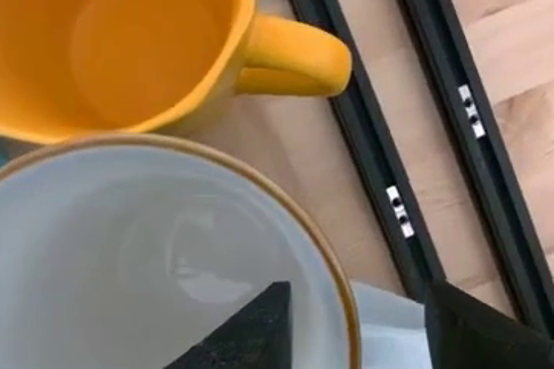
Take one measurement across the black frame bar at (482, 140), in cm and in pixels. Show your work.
True span ~ 2.4 cm
Edges: (454, 151), (499, 134)
Span in the image = sqrt((499 - 454)**2 + (151 - 134)**2) = 48 px
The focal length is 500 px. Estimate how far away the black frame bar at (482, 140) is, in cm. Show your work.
Distance = focal length * true span / span in the image = 500 * 2.4 / 48 = 25.0 cm
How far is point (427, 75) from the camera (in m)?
0.265
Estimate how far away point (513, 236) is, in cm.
26.6
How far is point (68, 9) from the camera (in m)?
0.184
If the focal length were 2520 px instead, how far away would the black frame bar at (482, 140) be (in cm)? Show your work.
Distance = focal length * true span / span in the image = 2520 * 2.4 / 48 = 126.0 cm
